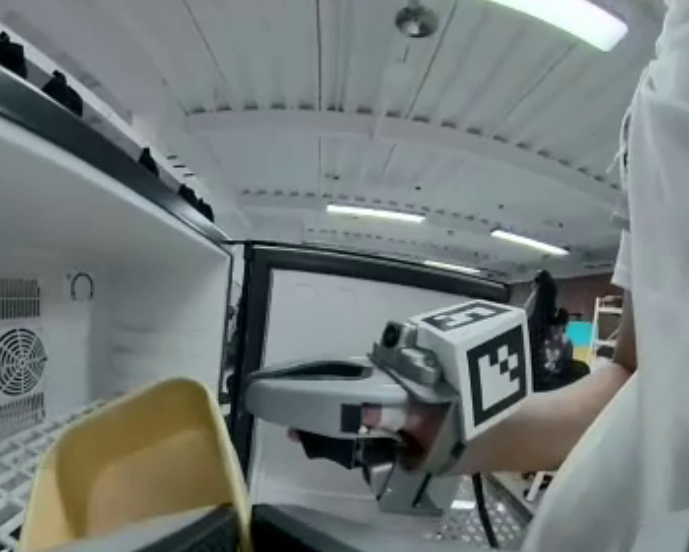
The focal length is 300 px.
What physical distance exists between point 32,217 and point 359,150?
350.6 cm

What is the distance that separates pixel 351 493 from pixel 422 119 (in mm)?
3018

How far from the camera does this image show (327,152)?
11.305ft

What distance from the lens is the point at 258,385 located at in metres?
0.172

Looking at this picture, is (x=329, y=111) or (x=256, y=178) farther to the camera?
(x=256, y=178)

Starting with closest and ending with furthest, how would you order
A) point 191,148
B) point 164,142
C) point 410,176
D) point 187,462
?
1. point 187,462
2. point 164,142
3. point 191,148
4. point 410,176

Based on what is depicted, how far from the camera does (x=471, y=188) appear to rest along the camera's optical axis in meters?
3.871

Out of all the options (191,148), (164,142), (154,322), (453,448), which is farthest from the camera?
(191,148)

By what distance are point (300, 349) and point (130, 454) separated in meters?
0.304

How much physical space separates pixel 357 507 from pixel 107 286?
534 mm

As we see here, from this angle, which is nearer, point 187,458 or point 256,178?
point 187,458

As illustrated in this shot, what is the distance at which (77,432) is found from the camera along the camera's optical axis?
106mm

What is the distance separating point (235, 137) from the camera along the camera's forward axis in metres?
3.049

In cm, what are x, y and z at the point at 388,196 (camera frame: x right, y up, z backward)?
(62.3, 109.8, -437.6)

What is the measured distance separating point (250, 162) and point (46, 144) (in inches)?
155.48

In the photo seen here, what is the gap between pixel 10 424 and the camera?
16.5 centimetres

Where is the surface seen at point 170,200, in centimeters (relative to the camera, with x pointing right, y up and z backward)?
(-13.7, 7.0, -22.2)

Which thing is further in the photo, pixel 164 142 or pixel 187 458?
pixel 164 142

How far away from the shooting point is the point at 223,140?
10.154 ft

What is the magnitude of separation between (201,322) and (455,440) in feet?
1.179

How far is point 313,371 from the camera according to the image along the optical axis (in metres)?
0.213

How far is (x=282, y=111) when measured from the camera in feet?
8.836

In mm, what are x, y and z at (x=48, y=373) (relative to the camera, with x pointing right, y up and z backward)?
(-372, -103, -240)
